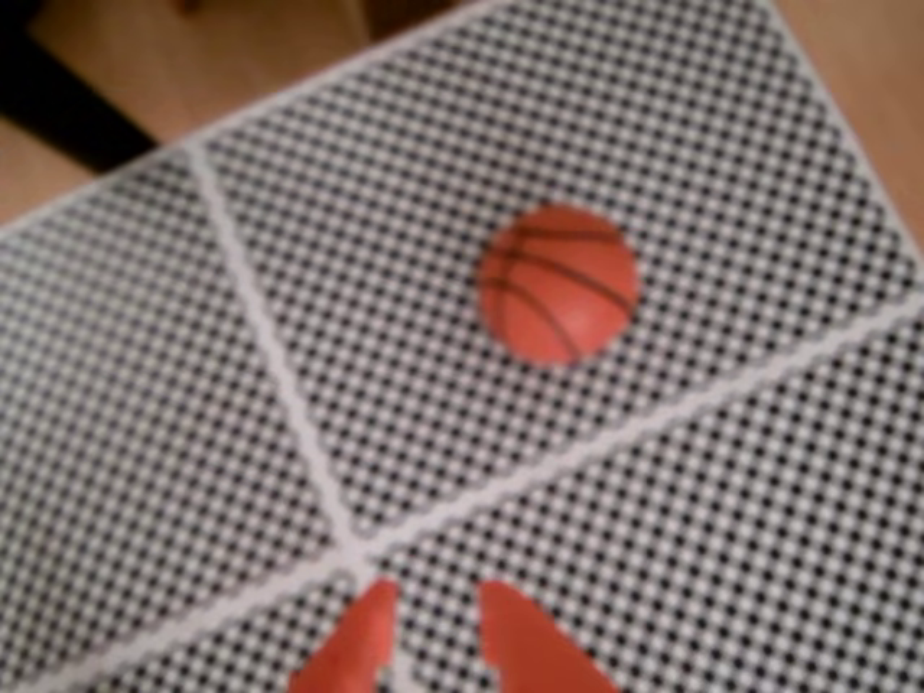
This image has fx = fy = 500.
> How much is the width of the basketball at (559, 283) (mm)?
Maybe 55 millimetres.
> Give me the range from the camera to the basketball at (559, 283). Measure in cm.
16.8 centimetres from the camera.
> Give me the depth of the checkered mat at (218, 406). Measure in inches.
Around 8.7 inches.
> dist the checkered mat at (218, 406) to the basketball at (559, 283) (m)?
Approximately 0.156 metres.
